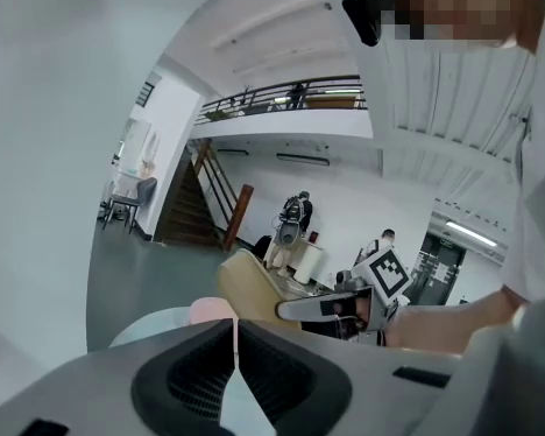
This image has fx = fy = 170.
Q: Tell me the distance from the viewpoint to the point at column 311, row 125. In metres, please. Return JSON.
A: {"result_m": 2.724}
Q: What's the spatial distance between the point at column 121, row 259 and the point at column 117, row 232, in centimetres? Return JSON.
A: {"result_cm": 69.9}
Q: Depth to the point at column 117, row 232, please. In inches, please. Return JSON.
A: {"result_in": 65.4}
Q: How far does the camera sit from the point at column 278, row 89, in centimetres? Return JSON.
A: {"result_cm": 364.3}
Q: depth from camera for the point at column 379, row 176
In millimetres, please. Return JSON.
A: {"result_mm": 3155}
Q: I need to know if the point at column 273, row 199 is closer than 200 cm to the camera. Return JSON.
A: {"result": false}
